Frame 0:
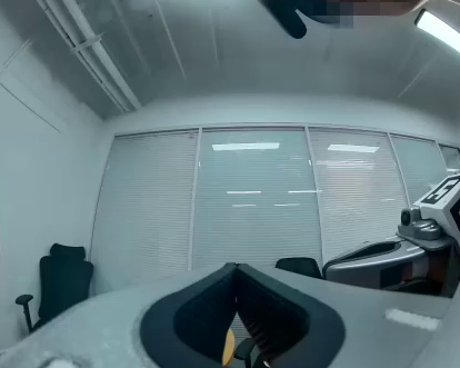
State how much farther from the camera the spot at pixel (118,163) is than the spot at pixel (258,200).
Approximately 0.27 metres
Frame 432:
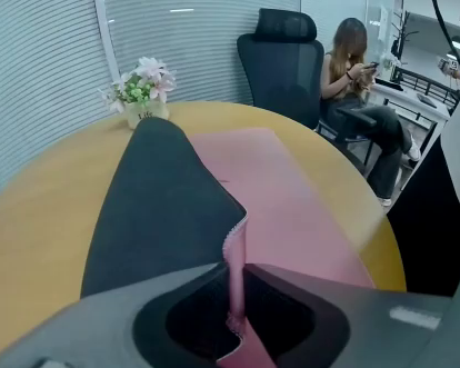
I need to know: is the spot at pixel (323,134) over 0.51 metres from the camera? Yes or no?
Yes
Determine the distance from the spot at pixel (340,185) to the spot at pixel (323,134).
Approximately 1.25 metres
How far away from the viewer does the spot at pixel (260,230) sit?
Approximately 0.17 metres
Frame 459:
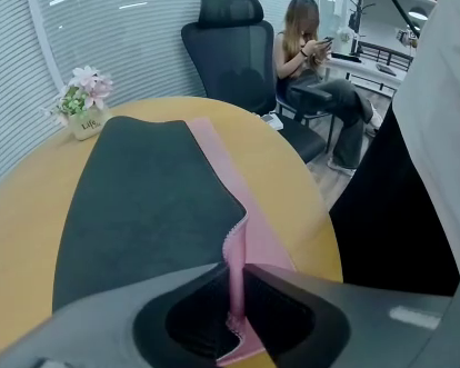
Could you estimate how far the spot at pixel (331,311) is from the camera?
Approximately 0.05 metres
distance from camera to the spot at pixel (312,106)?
Approximately 0.86 metres
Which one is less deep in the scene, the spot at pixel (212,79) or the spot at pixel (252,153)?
The spot at pixel (252,153)
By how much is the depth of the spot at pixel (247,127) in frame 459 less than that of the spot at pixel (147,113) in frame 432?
0.09 metres
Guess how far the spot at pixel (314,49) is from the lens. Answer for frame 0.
Approximately 1.64 metres
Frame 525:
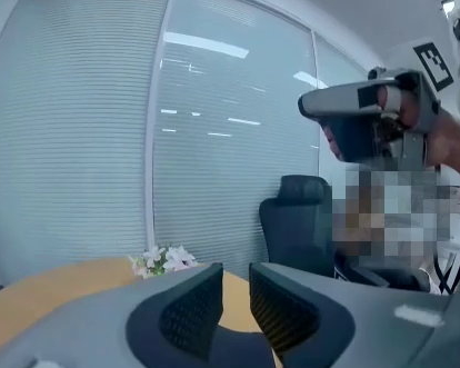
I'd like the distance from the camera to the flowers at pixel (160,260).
Approximately 0.47 metres
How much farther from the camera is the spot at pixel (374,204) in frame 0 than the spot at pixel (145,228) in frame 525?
0.53 metres
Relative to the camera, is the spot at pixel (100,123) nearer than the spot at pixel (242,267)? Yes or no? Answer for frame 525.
Yes
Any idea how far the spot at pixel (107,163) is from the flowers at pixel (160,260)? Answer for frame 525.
Approximately 0.51 metres
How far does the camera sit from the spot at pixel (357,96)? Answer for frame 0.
Approximately 1.64 metres
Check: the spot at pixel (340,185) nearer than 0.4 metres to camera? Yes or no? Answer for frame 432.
Yes
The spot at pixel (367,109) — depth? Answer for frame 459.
Approximately 0.80 metres
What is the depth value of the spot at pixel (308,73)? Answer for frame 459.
Approximately 1.03 metres
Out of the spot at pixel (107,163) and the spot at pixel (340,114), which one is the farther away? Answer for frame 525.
The spot at pixel (107,163)
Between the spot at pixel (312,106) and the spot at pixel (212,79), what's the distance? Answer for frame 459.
Approximately 0.58 metres
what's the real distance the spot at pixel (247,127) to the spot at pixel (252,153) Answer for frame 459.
Approximately 0.09 metres
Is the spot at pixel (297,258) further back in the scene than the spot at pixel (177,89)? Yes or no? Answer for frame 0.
No
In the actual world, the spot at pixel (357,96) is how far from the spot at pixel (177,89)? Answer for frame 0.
Approximately 2.25 metres
